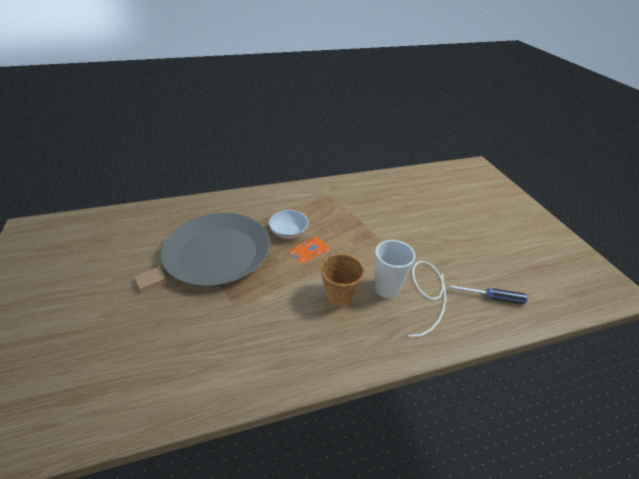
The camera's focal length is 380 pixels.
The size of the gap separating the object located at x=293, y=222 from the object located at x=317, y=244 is 18 mm.
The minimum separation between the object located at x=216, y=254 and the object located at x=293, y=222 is 13 mm.
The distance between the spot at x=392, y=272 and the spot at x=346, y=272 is 103 mm.
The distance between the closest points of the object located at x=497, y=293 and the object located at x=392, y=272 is 99 mm.
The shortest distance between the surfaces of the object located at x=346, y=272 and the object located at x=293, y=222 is 147 mm.
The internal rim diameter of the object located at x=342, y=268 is 78 mm.
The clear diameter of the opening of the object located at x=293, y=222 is 90 mm.
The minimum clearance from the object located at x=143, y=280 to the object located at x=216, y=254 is 15 mm.
